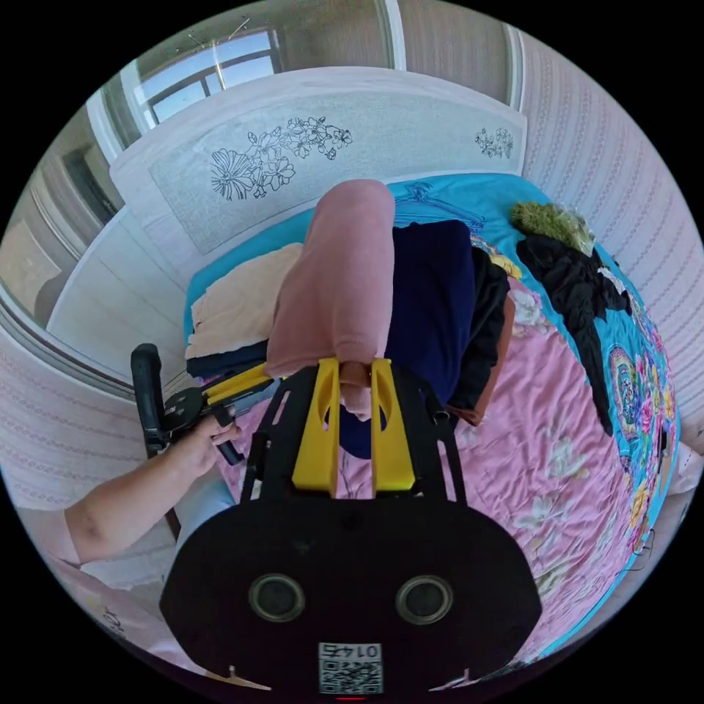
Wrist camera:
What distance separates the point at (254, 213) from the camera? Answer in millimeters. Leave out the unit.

489

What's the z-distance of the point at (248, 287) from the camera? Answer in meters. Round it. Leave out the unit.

0.40

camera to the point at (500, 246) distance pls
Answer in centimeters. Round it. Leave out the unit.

48

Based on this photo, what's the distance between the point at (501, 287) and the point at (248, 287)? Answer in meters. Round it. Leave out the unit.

0.49

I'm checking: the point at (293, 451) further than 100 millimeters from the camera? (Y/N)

N

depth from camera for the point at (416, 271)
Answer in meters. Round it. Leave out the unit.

0.19

